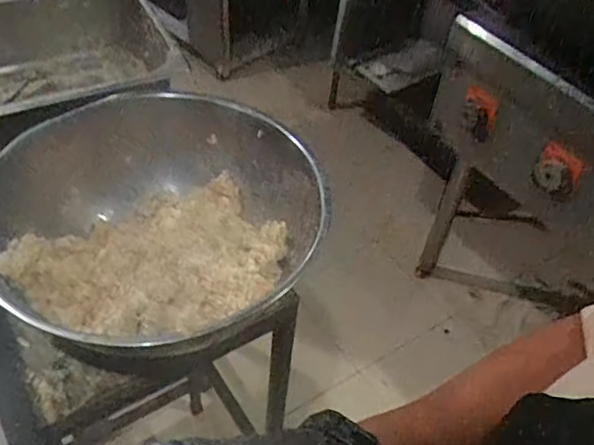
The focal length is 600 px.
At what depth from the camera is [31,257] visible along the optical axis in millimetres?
523

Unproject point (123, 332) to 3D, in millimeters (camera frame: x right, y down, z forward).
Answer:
(-145, 92, 494)

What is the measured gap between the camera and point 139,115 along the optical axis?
2.063 ft

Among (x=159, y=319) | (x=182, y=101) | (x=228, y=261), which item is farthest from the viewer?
(x=182, y=101)

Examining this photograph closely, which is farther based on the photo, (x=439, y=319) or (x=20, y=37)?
(x=439, y=319)

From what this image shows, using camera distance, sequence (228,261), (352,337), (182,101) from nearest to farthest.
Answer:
(228,261), (182,101), (352,337)

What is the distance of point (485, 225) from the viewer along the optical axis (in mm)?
1600

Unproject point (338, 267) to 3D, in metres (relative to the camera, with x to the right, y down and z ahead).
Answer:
(0.099, 0.107, 1.420)

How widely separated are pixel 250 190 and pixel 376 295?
84.4 centimetres

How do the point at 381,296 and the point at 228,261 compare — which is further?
the point at 381,296

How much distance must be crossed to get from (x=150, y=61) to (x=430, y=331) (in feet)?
3.08

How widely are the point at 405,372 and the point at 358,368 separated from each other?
0.379ft

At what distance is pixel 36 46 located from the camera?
2.657 feet

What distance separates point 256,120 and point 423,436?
42.1cm

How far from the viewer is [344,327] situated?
4.604ft

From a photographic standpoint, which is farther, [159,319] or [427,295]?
[427,295]

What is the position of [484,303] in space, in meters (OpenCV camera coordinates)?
(0.471, 0.206, 1.519)

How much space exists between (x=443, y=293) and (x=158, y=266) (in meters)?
1.10

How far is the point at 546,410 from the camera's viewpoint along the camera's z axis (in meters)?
0.24

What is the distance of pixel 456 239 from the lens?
1551mm

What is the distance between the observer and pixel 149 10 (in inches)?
30.51

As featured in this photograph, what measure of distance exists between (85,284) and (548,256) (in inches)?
53.98

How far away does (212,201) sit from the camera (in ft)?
2.06
